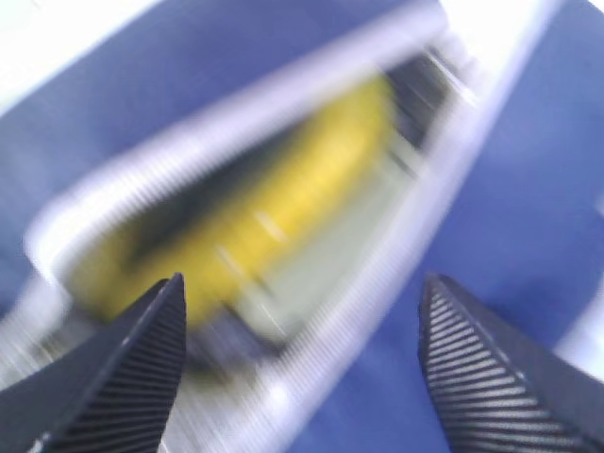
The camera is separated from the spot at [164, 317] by 0.10 m.
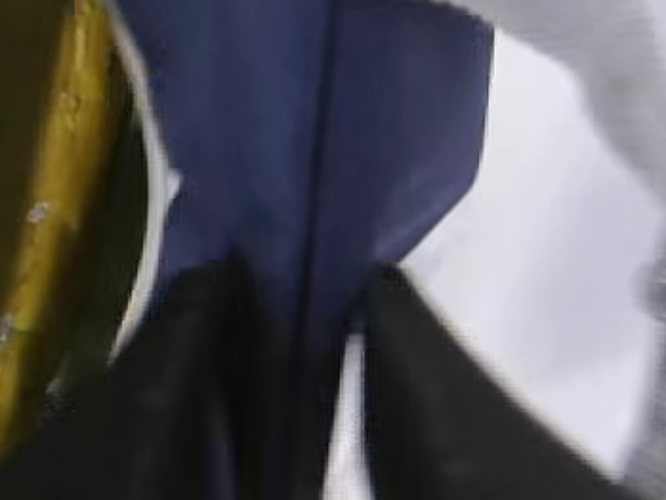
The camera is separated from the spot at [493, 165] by 0.31 m.
